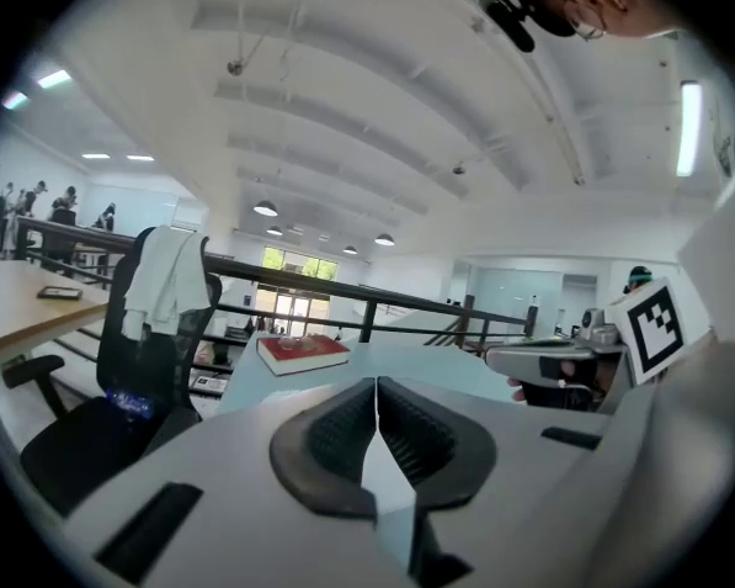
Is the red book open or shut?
The red book is shut.

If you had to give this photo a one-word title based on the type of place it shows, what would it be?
Workspace

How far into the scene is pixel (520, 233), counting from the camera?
2.89 meters.

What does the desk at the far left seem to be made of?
Light-coloured wood

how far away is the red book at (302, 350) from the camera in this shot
0.55 meters.

